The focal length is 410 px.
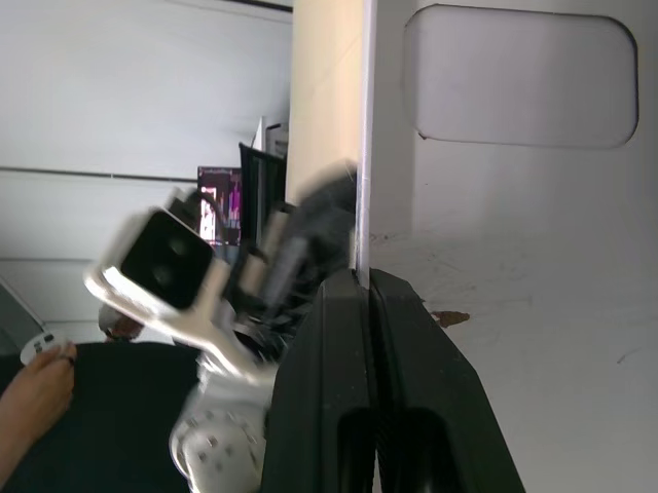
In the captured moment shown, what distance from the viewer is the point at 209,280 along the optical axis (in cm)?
20.1

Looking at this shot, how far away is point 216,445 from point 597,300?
0.702 ft

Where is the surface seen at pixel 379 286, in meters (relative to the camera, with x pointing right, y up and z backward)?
(0.011, -0.008, -0.081)

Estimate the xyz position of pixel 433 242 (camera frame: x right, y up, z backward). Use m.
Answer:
(0.028, 0.001, -0.105)

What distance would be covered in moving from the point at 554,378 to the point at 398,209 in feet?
0.204

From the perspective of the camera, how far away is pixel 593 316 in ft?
0.363

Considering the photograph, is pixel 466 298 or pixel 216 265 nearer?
pixel 466 298

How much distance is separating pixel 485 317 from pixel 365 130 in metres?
0.058

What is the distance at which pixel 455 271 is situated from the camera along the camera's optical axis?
0.349 ft

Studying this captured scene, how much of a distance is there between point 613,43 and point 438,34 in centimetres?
5.2

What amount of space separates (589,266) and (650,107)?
5.0 centimetres

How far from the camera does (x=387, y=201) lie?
4.12 inches

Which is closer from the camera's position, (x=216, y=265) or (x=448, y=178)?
(x=448, y=178)

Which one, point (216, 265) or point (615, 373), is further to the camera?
point (216, 265)

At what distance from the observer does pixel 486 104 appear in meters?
0.110

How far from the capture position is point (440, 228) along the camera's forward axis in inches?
4.14

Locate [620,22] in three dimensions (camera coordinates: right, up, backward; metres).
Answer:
(0.085, 0.064, -0.115)

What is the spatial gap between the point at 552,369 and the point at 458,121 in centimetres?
7.1

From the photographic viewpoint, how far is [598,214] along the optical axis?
0.112 meters

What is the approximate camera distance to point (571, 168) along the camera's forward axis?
0.367 feet

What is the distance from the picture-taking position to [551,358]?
0.108 metres
